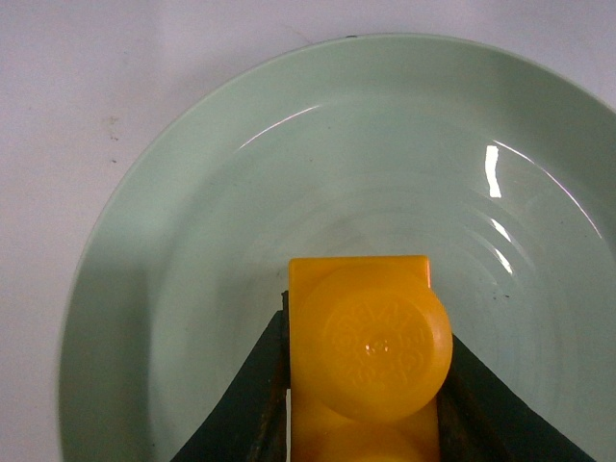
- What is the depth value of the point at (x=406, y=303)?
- About 7.0 cm
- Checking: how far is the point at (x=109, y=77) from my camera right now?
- About 13.3 cm
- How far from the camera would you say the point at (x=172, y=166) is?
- About 11.0 cm
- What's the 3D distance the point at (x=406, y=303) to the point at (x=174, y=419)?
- About 8.3 cm
